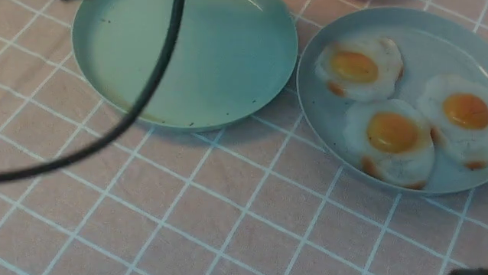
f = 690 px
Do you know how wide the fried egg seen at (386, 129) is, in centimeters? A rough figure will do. 7 cm
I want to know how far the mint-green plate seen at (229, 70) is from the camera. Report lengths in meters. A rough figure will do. 0.58 m
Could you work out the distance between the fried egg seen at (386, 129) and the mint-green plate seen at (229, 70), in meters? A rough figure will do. 0.14 m
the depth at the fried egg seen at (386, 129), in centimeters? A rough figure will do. 55 cm
